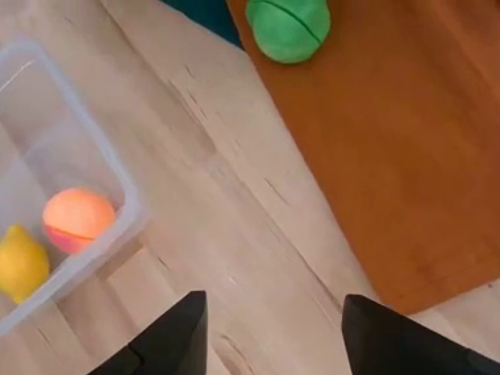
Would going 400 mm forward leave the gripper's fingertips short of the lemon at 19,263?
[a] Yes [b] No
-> b
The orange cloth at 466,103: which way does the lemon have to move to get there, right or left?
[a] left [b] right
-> b
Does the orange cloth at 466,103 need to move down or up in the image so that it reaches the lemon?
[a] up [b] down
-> b
